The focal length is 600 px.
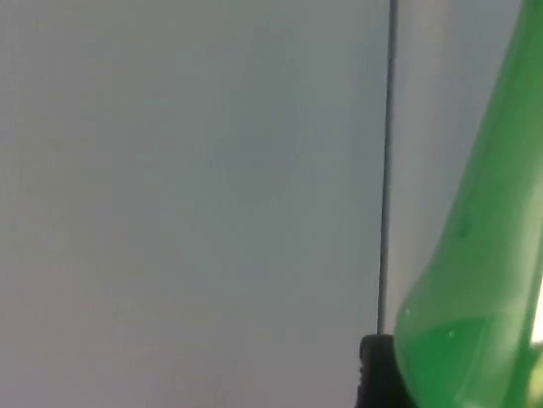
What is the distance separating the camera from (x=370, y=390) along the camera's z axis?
0.300ft

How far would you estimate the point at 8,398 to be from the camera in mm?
218

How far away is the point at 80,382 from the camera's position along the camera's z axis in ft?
0.739

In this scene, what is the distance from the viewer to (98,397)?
229 mm
